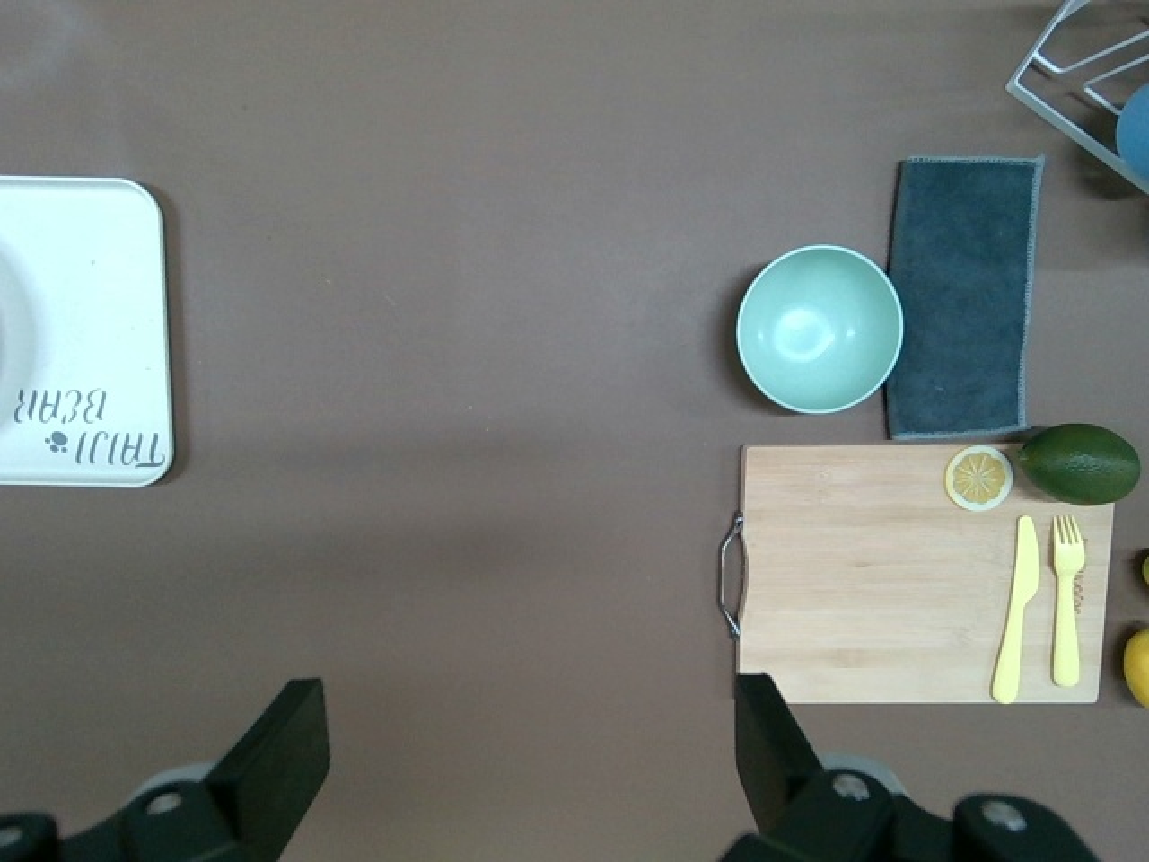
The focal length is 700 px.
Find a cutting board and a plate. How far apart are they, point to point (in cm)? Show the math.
Cutting board: pixel (875, 591), depth ≈ 61.5 cm
Plate: pixel (85, 376), depth ≈ 60.2 cm
Difference across the image ≈ 72.1 cm
Depth difference = 61.5 - 60.2 = 1.3 cm
Total distance = √(difference across the image² + depth difference²) = √(72.1² + 1.3²) = 72.1 cm
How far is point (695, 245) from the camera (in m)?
0.590
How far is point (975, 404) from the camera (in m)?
0.604
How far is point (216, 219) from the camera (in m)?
0.588
